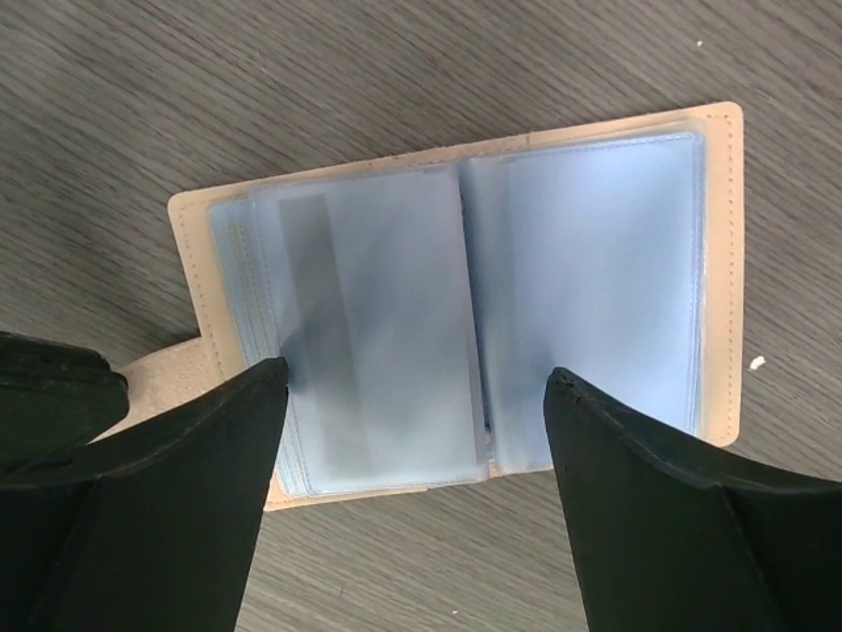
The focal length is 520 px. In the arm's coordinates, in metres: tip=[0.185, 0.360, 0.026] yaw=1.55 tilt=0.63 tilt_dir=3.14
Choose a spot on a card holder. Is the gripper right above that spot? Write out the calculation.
Card holder: at (461, 303)
Going straight down, the gripper lands at: (413, 377)
Offset right in the image ~ 0.014 m
Offset up in the image ~ 0.022 m
Image right, in the arm's axes = (cos(yaw), sin(yaw)) = (cos(1.55), sin(1.55)) = (0.021, 1.000)
Image up, in the arm's axes = (-sin(yaw), cos(yaw)) = (-1.000, 0.021)
Move = offset right * image right + offset up * image up = 0.014 * (0.021, 1.000) + 0.022 * (-1.000, 0.021) = (-0.022, 0.014) m
New position = tip + move = (0.185, 0.360) + (-0.022, 0.014) = (0.163, 0.374) m
Distance to move = sqrt((-0.022)**2 + 0.014**2) = 0.026 m
Lined up (within 0.02 m)? 0.026 >= 0.02, so no
